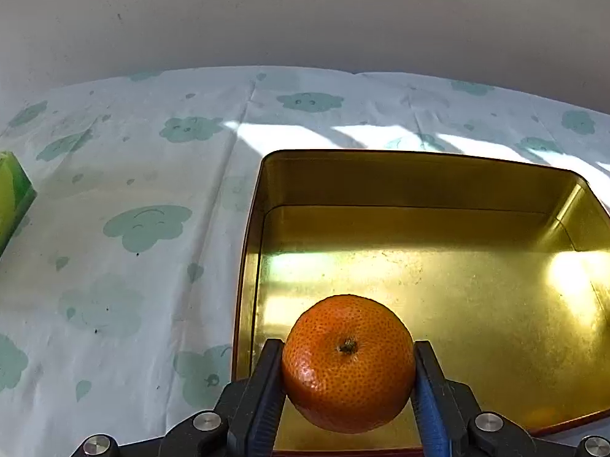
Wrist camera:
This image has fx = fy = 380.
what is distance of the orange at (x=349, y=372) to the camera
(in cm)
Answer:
9.3cm
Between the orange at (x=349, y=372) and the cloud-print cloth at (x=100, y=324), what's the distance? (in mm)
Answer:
178mm
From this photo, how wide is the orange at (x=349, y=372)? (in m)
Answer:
0.036m
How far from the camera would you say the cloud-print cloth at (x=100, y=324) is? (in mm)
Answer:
190mm
